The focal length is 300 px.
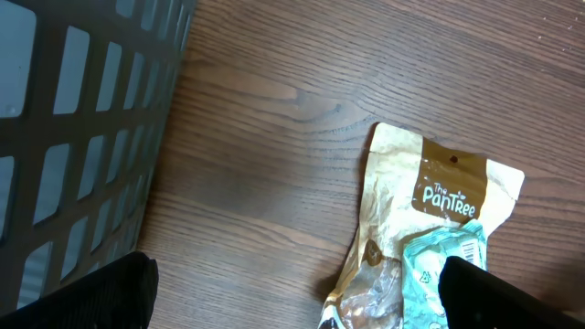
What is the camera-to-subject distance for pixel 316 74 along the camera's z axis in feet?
0.828

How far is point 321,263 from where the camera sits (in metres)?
0.287

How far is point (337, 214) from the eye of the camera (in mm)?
278

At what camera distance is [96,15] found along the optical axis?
10.6 centimetres

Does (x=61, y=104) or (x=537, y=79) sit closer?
(x=61, y=104)

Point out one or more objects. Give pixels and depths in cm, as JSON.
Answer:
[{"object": "grey basket", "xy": [74, 119], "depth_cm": 10.9}]

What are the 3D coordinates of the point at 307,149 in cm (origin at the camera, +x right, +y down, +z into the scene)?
(1.2, -1.4, 26.4)

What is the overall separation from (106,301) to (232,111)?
197 mm

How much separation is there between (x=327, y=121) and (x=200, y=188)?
0.128 m

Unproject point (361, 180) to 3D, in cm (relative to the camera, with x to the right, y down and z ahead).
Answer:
(6.1, 1.4, 27.2)

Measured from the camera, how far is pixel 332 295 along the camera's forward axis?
269 mm

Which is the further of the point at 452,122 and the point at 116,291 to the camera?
the point at 452,122

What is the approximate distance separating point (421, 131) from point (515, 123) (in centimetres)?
8.8

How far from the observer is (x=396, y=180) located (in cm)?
24.9

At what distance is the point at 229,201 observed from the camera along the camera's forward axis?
270mm

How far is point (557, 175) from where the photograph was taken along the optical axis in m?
0.281

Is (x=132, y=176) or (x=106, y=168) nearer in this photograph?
(x=106, y=168)

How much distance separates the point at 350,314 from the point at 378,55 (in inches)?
9.04
